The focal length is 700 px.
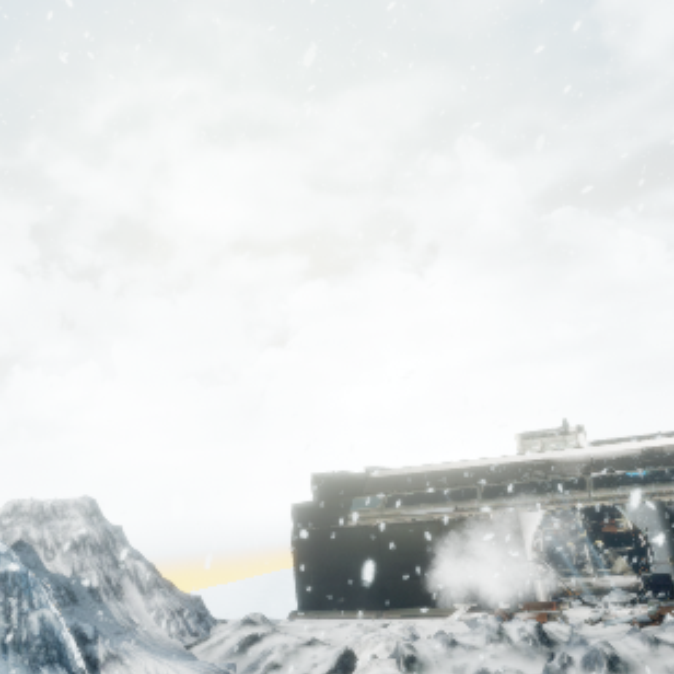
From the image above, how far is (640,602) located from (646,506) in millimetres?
2815

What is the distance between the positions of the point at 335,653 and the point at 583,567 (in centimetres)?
1449

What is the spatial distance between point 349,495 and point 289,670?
31.1ft

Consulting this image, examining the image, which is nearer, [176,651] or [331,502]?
[176,651]

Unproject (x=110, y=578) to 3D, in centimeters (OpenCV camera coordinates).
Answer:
(-775, 789, 2432)

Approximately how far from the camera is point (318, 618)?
1039 inches

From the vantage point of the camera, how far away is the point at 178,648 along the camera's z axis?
2351cm

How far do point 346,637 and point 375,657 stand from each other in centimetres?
232

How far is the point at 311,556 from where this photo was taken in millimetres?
27628

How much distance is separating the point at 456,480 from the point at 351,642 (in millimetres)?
7719

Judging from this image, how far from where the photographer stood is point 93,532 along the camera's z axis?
82.5ft

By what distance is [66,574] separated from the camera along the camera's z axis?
2379cm

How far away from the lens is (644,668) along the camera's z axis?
60.8ft

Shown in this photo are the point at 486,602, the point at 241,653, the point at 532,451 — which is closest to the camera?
the point at 241,653

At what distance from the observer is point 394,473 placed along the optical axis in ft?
98.1

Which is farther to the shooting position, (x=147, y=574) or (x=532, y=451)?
(x=532, y=451)

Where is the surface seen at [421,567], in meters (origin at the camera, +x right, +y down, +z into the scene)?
(2.62, 7.58, 25.77)

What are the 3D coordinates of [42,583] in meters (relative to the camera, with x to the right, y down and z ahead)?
(-9.12, 7.34, 21.98)

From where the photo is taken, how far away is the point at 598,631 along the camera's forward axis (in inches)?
849

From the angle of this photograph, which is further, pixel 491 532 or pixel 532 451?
pixel 532 451

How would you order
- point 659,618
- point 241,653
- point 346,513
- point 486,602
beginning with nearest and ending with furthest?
point 659,618
point 241,653
point 486,602
point 346,513

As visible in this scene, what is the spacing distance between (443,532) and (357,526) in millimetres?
3174

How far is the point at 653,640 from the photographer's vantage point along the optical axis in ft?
62.6
